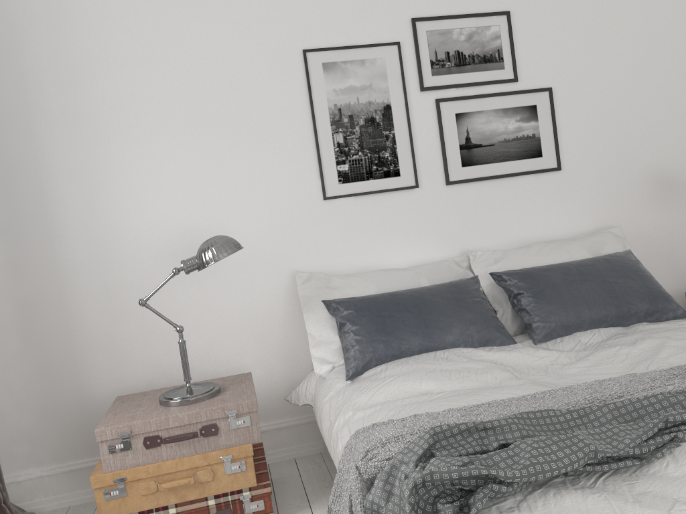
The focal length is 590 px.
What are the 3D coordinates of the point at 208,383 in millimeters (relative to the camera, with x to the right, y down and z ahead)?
(-619, 582, 2738)

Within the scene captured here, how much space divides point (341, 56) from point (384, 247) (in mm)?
1068

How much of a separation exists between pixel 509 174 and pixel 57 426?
279 centimetres

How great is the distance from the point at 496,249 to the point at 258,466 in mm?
1780

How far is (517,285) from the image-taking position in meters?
2.95

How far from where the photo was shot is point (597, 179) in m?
3.56

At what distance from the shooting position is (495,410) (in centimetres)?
194

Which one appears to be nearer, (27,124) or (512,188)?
(27,124)

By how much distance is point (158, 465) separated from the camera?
2.41 meters

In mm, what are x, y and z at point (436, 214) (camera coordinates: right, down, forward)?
(530, -241, 3368)

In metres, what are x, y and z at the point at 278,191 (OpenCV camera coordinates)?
(-0.35, -0.35, 3.19)

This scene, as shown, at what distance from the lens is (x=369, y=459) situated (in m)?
1.75

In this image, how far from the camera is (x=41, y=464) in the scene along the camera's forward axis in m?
3.00

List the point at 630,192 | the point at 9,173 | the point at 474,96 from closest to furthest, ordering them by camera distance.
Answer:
1. the point at 9,173
2. the point at 474,96
3. the point at 630,192

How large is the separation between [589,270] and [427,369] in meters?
1.09

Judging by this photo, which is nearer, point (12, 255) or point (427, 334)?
point (427, 334)

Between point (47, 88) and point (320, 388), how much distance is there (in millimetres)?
1993

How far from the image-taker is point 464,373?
2425mm

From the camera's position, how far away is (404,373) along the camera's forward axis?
2.48m

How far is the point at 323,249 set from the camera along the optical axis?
325 cm

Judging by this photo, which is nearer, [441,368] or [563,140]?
[441,368]

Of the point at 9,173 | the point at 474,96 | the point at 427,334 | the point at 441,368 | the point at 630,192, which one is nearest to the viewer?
the point at 441,368

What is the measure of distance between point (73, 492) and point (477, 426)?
233 centimetres
